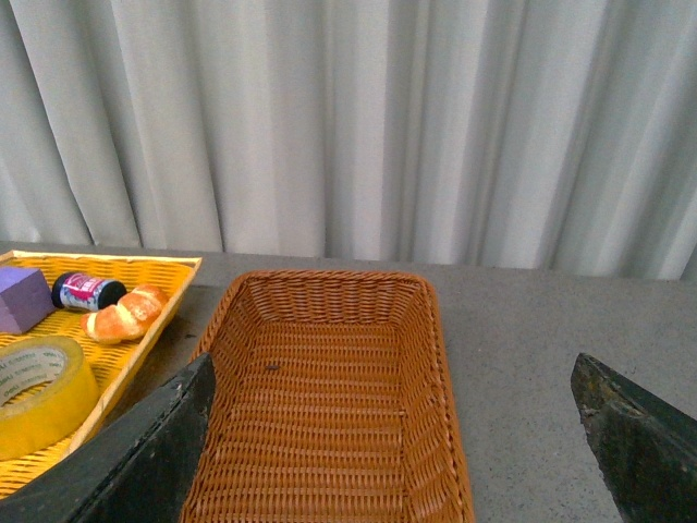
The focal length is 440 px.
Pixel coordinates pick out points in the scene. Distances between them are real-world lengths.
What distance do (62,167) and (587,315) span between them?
0.80 m

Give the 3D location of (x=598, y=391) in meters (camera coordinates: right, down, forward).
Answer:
(0.052, 0.026, 0.090)

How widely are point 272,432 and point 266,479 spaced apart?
49 millimetres

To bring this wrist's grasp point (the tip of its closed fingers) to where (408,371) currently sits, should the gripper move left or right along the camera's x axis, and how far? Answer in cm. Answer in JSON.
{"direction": "right", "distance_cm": 5.4}

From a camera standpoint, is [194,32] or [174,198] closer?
[194,32]

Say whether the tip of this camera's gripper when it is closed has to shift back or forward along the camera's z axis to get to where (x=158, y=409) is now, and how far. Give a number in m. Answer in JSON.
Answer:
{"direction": "back", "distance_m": 0.025}

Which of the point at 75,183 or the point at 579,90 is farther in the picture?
the point at 75,183

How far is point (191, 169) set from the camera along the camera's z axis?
0.65 metres

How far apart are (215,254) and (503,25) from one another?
0.54m

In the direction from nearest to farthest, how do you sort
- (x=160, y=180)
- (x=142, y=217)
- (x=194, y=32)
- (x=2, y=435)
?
(x=2, y=435), (x=194, y=32), (x=160, y=180), (x=142, y=217)

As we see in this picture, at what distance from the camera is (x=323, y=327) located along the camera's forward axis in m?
0.53

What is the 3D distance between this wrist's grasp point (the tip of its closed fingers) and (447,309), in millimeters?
507

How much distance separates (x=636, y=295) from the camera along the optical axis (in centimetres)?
62.9

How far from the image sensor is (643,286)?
0.65m

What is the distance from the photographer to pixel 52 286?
555mm

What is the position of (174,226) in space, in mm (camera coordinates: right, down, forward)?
(-283, -66, 702)

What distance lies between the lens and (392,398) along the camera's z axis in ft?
1.43

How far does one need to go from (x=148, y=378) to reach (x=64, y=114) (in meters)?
0.40

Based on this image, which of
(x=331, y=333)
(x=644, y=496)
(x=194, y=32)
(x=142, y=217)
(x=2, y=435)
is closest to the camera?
(x=644, y=496)

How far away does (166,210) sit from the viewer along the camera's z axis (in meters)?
0.68

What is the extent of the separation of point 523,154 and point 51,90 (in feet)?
2.17

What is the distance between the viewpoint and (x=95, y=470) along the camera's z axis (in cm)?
6.3

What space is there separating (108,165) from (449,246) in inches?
21.40

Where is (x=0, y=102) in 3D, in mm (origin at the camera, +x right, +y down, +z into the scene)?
(-489, -230, 604)

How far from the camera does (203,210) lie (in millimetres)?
687

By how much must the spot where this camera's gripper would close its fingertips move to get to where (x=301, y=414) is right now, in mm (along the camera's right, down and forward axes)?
(-54, 119, 314)

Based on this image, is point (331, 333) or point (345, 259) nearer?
point (331, 333)
